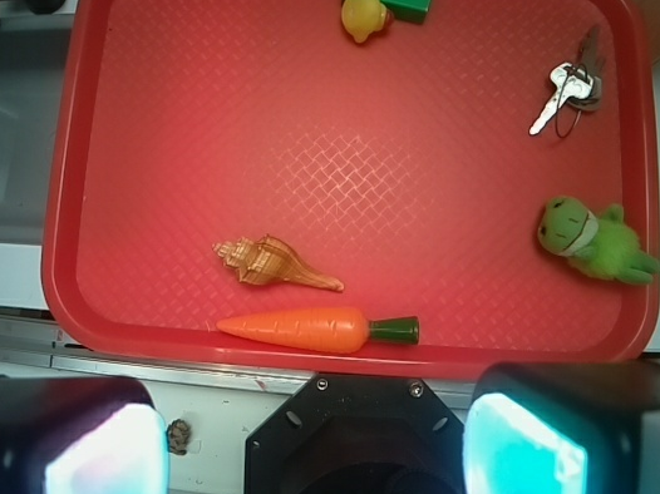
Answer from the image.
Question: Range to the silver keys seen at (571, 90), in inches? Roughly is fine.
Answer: Roughly 11 inches.

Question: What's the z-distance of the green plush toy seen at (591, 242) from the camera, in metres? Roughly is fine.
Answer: Close to 0.26 metres.

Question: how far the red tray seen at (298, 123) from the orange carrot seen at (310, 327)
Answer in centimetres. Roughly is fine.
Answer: Just about 14 centimetres.

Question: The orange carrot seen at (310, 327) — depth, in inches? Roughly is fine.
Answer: The camera is 10 inches from the orange carrot seen at (310, 327).

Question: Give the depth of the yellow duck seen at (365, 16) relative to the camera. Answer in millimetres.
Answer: Roughly 274 millimetres.

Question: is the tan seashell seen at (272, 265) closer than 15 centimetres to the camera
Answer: nope

